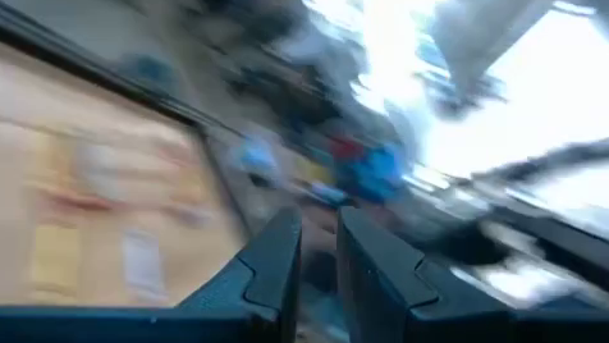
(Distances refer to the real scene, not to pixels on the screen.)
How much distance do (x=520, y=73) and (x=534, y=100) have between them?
257 mm

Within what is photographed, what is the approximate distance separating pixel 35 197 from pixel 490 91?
3995mm

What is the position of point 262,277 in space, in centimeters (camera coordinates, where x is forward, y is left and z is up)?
(6.7, 0.7, -1.7)

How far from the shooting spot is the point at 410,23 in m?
4.027

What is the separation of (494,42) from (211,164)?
3581 mm

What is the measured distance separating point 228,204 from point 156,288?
0.370 meters

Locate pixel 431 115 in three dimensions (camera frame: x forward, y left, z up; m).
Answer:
(4.148, -1.253, 0.555)

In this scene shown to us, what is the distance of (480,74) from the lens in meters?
3.786

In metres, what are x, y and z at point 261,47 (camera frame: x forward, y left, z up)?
(4.369, 0.464, 1.323)

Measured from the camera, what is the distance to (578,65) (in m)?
3.256

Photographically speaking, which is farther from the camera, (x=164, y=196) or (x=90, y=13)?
(x=90, y=13)

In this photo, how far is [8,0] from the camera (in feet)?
6.393

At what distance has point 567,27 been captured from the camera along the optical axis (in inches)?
126.92

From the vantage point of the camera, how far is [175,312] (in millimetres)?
35

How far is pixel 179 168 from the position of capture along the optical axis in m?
0.648

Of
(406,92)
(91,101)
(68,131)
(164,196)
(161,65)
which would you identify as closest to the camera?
(68,131)

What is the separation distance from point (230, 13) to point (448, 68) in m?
2.268

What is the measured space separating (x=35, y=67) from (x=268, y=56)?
4132 millimetres

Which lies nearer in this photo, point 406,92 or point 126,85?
point 126,85

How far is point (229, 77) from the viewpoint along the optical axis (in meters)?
4.423

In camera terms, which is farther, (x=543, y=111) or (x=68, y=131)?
(x=543, y=111)

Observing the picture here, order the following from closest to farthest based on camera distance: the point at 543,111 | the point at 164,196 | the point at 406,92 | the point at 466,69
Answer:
1. the point at 164,196
2. the point at 543,111
3. the point at 466,69
4. the point at 406,92

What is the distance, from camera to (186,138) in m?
0.752
